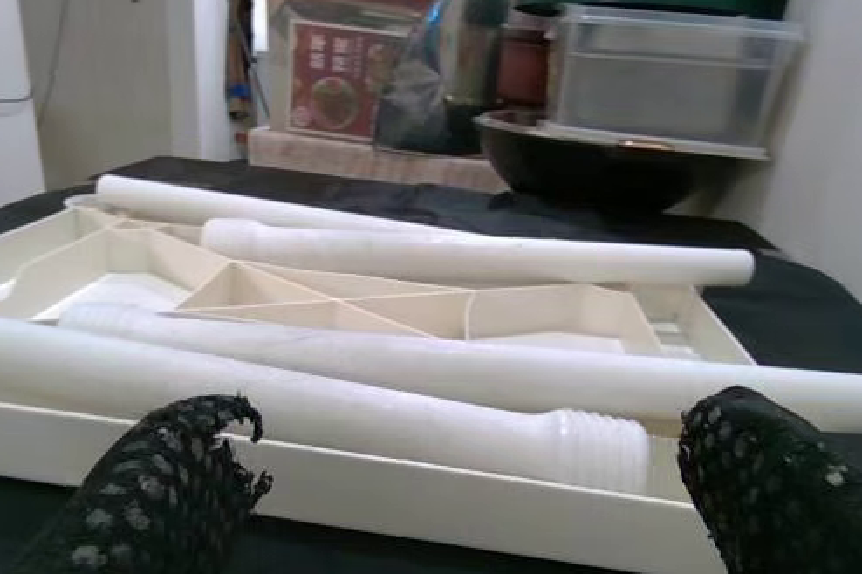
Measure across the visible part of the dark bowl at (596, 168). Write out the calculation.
Real size ≈ 29.8 cm
Edge pixels: (481, 142), (693, 190)
Apparent size = √((693 − 481)² + (190 − 142)²) = 217 px
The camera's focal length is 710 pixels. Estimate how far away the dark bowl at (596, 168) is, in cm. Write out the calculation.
Depth = focal length × real size ÷ apparent size = 710 × 29.8 ÷ 217 = 97.5 cm
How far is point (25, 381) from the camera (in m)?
0.268
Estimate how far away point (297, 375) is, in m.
0.268
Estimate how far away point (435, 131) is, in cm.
127.5
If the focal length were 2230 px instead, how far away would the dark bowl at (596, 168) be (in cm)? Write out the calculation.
Depth = focal length × real size ÷ apparent size = 2230 × 29.8 ÷ 217 = 306.2 cm
